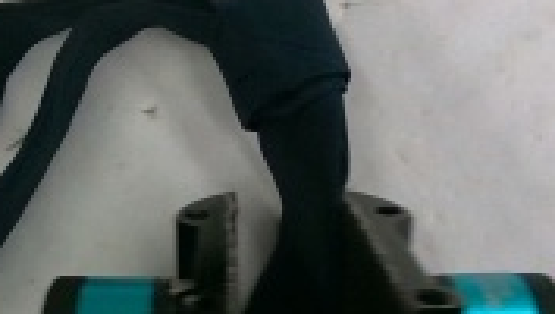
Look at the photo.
What depth would a depth sensor at the camera report for the point @ (x=23, y=164)? Answer in a sentence. -> It's 11.1 cm away.
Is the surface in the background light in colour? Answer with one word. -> Yes
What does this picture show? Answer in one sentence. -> It shows dark navy fabric with strap-like parts on a pale surface, with one part running between the jaws of a gripper.
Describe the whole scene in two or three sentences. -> A dark navy piece of fabric with long, strap-like parts lies over a pale, slightly marked surface. One part of it runs down between the two dark jaws of a gripper at the bottom of the view. Shiny teal and black parts are visible in the lower left and lower right corners.
